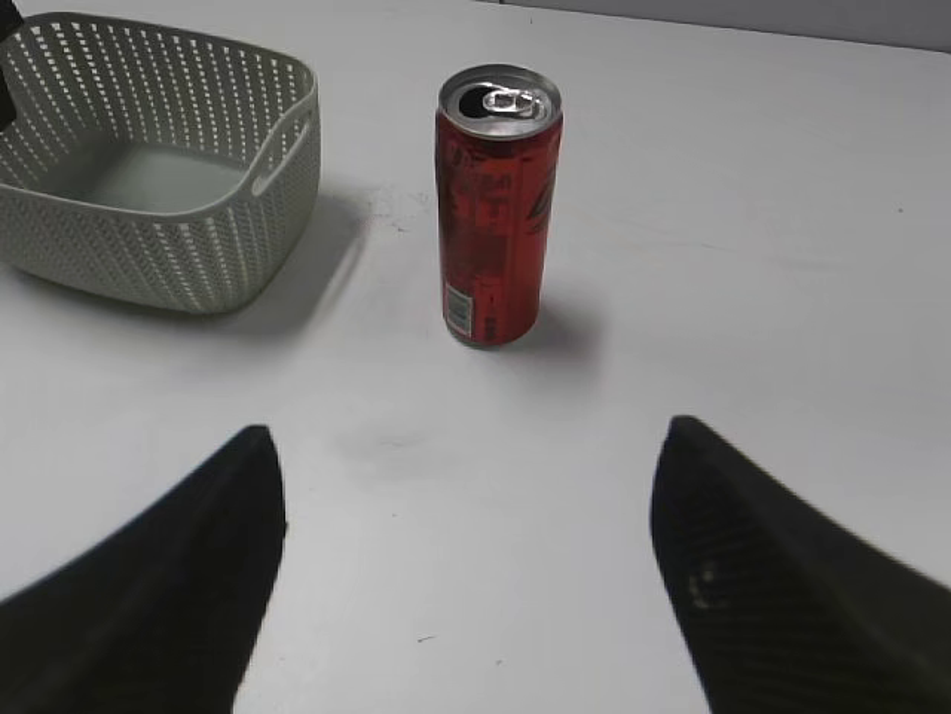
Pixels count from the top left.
How long would a straight line from the basket @ (x=156, y=165) to the cola can @ (x=498, y=206) be? Round it.
Answer:
29 cm
Tell me if the cola can is wider than 10 cm.
Answer:
No
Measure longest side of the cola can. Round it.
Answer:
14 cm
closer one? the cola can / the basket
Answer:
The cola can
